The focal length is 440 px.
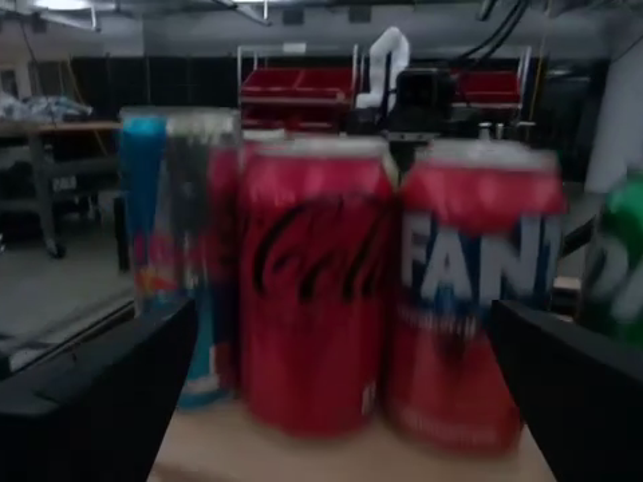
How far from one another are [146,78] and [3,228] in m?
2.04

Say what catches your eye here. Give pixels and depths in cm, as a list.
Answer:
- red Coca-Cola can [312,288]: 16.3 cm

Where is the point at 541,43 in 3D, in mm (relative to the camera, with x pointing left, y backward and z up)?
(-2145, -4275, 1926)

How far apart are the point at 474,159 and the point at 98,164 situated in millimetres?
4018

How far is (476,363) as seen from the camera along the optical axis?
0.17 meters

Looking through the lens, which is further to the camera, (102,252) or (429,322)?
(102,252)

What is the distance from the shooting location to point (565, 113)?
4.41 m

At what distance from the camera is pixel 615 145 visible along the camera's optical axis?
431.5cm

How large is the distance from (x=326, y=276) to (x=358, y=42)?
4818mm

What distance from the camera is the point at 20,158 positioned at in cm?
333.3

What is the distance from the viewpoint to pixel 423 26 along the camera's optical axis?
4.35 meters

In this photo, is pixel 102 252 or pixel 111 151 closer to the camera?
pixel 102 252

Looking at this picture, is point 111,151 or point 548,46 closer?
point 111,151

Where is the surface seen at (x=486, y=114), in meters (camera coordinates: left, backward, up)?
(-0.179, -0.476, 0.138)

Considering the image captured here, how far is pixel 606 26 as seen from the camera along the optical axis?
13.553 feet

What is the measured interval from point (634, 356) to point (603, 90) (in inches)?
205.11

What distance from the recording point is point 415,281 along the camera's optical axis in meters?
0.17

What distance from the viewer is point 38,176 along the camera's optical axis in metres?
3.15
